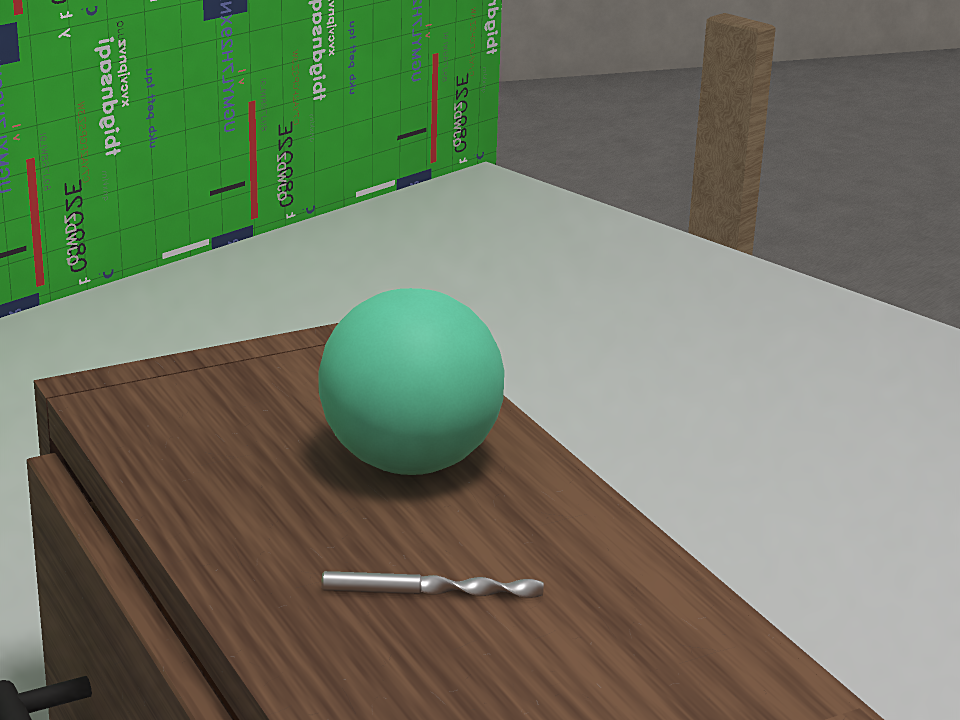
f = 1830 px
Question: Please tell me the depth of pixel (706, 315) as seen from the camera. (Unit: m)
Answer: Around 1.203m

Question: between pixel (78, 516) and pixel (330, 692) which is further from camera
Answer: Pixel (78, 516)

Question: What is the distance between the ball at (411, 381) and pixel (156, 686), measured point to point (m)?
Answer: Around 0.131m

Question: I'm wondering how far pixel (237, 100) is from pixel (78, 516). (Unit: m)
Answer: Around 0.630m

